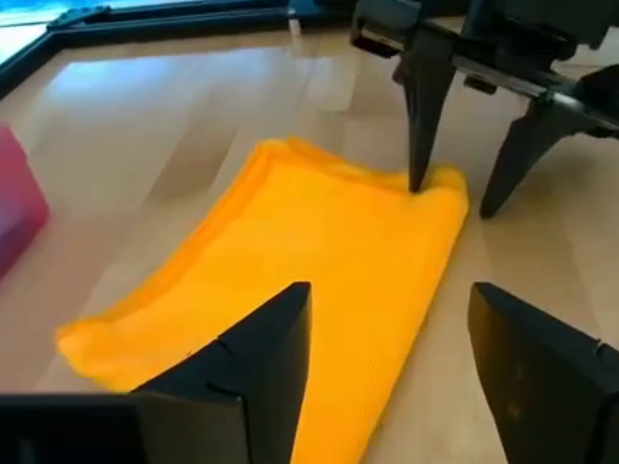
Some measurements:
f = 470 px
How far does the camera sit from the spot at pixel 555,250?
25.0cm, roughly.
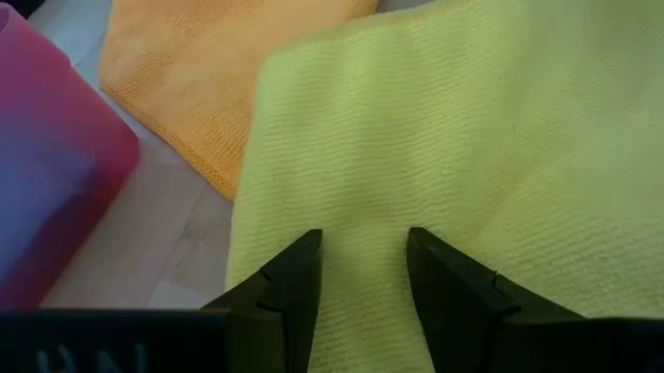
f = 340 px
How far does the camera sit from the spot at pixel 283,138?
11.7cm, roughly.
